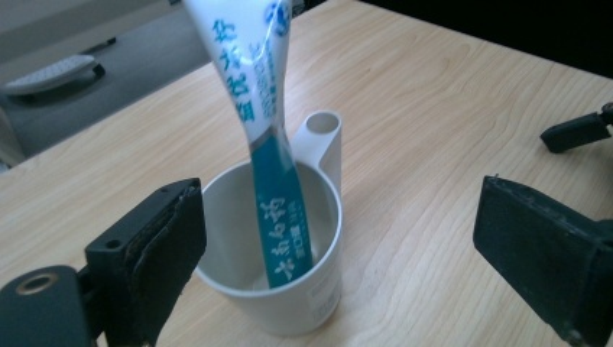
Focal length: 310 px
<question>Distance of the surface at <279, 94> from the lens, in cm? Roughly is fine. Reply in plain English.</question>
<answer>The camera depth at the surface at <279, 94> is 13 cm.</answer>
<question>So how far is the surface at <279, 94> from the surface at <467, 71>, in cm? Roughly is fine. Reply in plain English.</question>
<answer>The distance separating the surface at <279, 94> and the surface at <467, 71> is roughly 31 cm.</answer>
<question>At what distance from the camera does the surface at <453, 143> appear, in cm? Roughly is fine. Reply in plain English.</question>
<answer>In this image, the depth of the surface at <453, 143> is roughly 29 cm.</answer>
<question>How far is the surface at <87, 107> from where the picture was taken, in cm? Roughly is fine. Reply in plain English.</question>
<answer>The estimated depth of the surface at <87, 107> from the camera is 143 cm.</answer>
